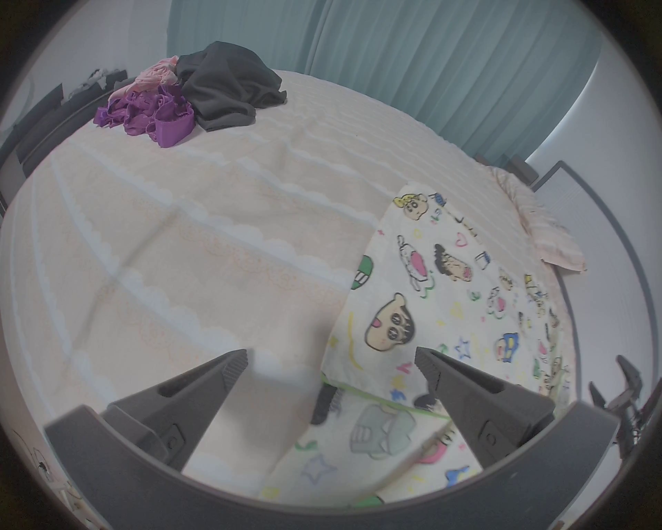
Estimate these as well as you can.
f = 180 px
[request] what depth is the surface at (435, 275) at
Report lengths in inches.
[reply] 6.8 in
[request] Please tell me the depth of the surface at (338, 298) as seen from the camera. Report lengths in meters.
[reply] 0.130 m
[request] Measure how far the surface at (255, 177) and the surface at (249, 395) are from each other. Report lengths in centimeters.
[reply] 18.9 cm
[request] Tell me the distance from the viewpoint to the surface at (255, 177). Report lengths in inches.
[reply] 6.6 in
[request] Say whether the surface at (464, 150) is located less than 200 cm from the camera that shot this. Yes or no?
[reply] yes
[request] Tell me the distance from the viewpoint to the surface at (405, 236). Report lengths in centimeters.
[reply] 18.3 cm
